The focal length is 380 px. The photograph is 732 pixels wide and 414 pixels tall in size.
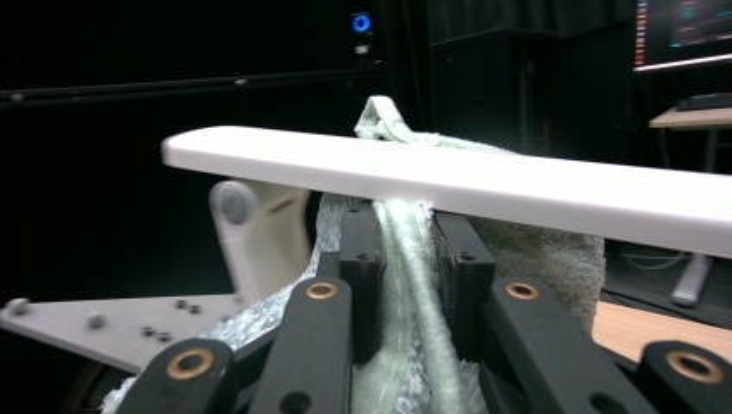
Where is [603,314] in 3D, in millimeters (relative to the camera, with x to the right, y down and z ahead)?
(319, 145, 500)

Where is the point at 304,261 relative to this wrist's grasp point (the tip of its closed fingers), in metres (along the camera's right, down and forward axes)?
(-0.031, 0.013, 0.025)

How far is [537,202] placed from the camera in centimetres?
8.4

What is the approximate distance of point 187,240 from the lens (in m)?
1.18

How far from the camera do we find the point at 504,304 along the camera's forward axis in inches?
2.60

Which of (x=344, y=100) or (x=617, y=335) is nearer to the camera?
(x=617, y=335)

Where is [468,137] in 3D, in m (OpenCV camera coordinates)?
(0.493, -0.332, 1.789)

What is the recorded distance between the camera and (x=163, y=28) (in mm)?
1086

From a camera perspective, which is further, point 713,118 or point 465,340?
point 713,118

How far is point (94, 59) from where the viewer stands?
97.3 centimetres

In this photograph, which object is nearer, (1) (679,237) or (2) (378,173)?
(1) (679,237)

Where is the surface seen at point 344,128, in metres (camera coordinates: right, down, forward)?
(-0.091, -0.341, 1.639)

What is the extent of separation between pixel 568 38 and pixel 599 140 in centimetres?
56.7

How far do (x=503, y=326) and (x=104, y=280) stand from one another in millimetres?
1226

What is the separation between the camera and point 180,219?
45.58 inches

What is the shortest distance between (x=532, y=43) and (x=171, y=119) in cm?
179.0

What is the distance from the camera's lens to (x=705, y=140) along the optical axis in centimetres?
150.2

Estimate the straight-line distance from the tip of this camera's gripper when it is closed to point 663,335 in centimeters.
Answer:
50.6

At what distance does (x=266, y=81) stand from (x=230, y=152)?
1296 millimetres

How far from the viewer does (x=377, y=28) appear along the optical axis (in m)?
1.60

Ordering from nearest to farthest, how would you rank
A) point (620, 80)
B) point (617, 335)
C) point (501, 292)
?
point (501, 292) → point (617, 335) → point (620, 80)

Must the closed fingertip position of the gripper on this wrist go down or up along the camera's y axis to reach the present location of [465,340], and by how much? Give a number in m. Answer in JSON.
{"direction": "down", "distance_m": 0.021}

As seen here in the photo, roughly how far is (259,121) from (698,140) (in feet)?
5.72

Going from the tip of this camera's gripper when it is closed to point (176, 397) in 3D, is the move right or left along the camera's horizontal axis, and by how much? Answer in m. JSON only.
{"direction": "left", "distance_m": 0.035}

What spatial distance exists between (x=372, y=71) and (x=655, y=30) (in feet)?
3.86

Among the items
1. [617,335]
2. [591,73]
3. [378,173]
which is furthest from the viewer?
[591,73]

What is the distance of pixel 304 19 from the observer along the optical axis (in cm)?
142.2
